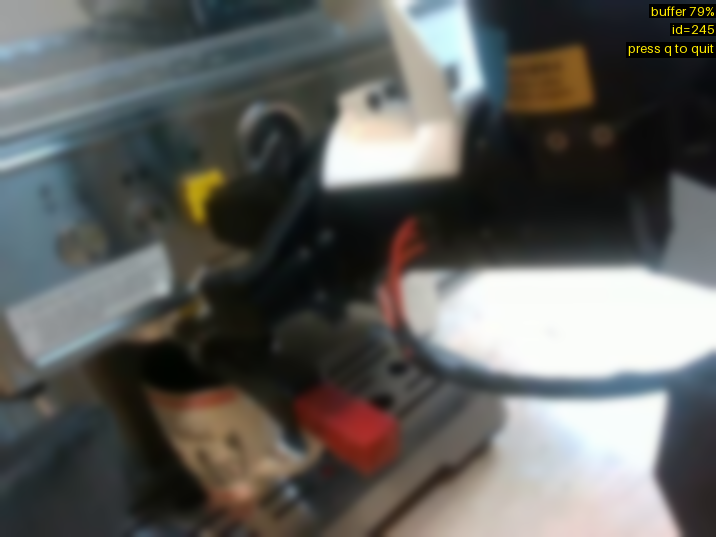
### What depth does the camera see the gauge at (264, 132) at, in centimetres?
33.1 centimetres

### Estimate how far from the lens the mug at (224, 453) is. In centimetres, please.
40.7 centimetres

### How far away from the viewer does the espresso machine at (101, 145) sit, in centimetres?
27.4 centimetres

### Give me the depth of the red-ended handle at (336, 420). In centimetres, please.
28.9 centimetres

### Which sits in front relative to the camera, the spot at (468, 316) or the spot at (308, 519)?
the spot at (308, 519)

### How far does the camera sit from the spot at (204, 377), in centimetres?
40.7 centimetres

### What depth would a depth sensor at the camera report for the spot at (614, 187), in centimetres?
19.8 centimetres

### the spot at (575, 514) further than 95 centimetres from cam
nope

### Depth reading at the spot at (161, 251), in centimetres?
30.6 centimetres

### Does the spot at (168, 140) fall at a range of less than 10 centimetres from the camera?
nope

